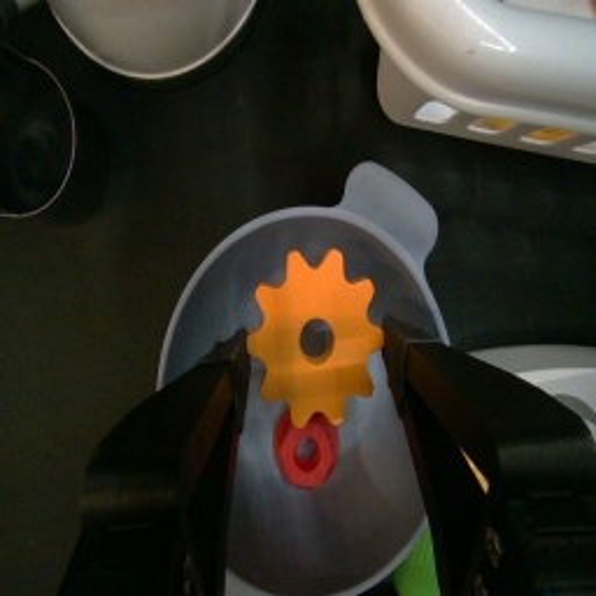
[INFO] deeper of pixel (91,443) and pixel (282,362): pixel (91,443)
[INFO] pixel (506,362) depth (from camera): 18.0 cm
[INFO] point-to-point distance pixel (91,443)–pixel (282,362): 13.1 cm
[INFO] farther from lens, pixel (341,364) or pixel (57,573): pixel (57,573)
